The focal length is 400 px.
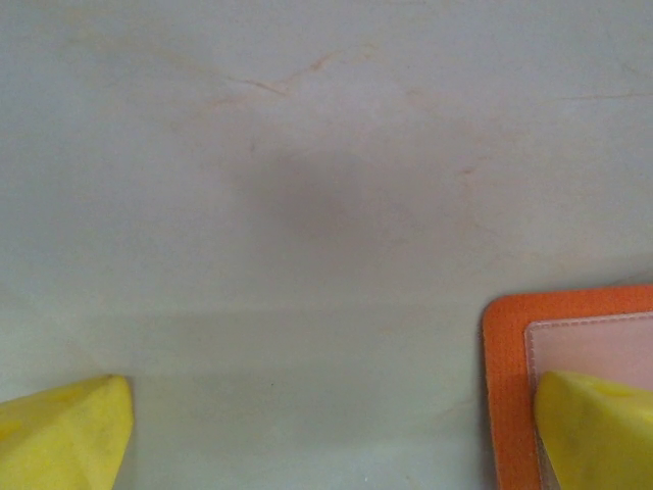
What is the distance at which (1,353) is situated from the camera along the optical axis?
0.300 ft

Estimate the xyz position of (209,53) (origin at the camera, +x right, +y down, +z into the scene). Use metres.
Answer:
(-0.026, -0.042, 0.087)

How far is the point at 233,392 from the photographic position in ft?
0.318

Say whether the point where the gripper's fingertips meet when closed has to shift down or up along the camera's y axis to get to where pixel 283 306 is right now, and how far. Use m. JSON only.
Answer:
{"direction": "up", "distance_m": 0.020}

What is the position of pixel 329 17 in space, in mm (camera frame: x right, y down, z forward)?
(0, -50, 88)

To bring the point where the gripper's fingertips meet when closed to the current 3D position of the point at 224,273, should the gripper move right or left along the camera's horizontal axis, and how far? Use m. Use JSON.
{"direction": "left", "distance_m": 0.025}

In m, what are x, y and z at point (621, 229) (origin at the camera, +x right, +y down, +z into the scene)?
(0.074, -0.004, 0.100)

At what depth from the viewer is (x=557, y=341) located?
0.327 ft

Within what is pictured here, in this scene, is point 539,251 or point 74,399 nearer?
point 74,399

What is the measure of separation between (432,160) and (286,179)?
0.113 feet

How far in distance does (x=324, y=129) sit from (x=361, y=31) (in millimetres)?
23

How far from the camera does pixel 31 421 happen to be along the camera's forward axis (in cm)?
7.0

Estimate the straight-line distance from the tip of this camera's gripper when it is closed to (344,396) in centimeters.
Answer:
0.7

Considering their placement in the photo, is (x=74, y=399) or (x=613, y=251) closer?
(x=74, y=399)

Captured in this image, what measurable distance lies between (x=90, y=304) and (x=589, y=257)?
0.121m

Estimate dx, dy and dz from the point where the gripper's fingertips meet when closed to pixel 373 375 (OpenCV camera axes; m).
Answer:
(0.010, -0.003, 0.006)

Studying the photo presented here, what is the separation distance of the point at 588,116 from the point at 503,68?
2.4cm

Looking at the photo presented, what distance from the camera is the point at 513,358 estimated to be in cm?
9.9

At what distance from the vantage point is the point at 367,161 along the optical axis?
0.304ft

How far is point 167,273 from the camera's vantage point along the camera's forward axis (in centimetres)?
9.2

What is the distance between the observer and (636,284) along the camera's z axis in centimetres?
10.2

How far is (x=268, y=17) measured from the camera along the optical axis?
0.087m

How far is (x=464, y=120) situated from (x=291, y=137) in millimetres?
41

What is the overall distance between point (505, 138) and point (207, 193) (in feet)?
0.232
